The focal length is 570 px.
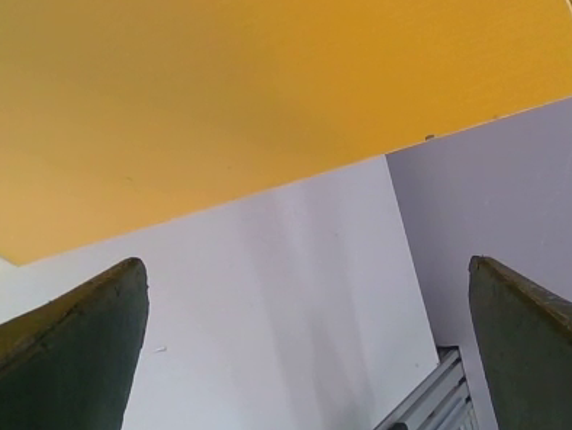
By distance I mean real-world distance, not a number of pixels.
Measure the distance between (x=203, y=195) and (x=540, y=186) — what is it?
607mm

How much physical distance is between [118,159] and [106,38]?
0.065 metres

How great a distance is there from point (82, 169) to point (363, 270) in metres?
0.471

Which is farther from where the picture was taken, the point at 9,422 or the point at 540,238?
the point at 540,238

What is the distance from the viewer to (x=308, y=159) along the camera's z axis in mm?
214

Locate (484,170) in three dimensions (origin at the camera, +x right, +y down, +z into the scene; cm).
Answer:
(27.4, -6.1, 76.7)

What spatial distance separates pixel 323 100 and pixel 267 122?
0.025 metres

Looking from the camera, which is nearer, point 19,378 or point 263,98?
point 19,378

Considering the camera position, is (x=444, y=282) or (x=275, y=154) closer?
(x=275, y=154)

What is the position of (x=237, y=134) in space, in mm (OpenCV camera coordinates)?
(-18, -30, 213)

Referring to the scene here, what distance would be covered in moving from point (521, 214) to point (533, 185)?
0.139 ft

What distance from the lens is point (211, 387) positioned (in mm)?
460

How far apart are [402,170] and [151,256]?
49.4 cm

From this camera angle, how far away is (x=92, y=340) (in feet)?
0.380

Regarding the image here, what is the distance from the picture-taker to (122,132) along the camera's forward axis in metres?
0.228

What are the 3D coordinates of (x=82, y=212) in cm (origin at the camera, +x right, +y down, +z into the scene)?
(-10.1, -0.1, 28.7)

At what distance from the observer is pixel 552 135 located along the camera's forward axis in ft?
2.330

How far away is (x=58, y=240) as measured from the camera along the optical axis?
1.037 feet

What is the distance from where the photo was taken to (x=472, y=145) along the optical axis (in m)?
0.772

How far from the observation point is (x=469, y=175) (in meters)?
0.781

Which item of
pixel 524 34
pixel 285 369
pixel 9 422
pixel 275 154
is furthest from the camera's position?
pixel 285 369

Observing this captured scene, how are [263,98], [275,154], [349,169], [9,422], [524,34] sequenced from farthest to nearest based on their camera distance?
[349,169] → [275,154] → [263,98] → [524,34] → [9,422]

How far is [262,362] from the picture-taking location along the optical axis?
1.674 feet
